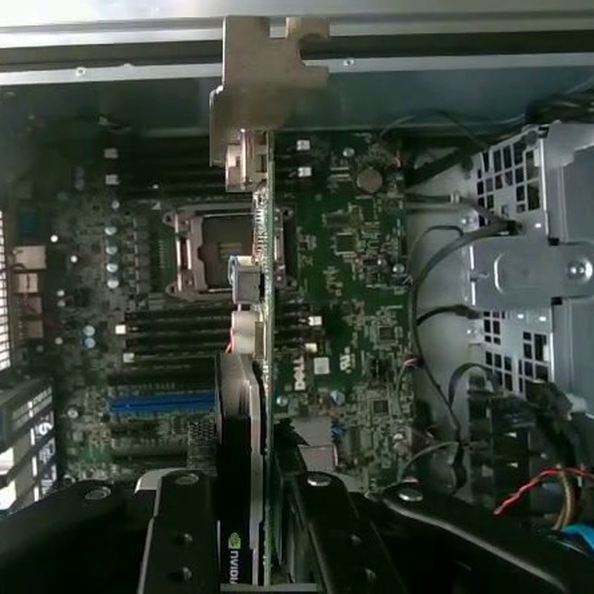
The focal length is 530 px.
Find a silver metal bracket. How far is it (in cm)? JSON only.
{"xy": [518, 272], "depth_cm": 34.2}
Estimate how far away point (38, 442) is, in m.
0.370
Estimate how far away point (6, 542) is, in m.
0.082
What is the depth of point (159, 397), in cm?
41.3
